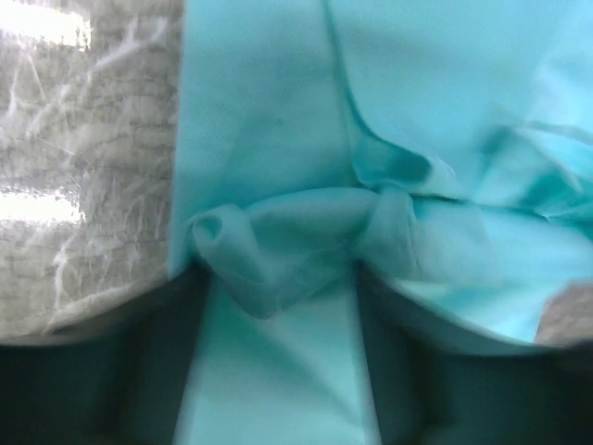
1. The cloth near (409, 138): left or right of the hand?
right
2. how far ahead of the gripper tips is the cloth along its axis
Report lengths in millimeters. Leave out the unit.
40
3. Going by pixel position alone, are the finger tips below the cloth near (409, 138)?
yes
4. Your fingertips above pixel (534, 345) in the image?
yes
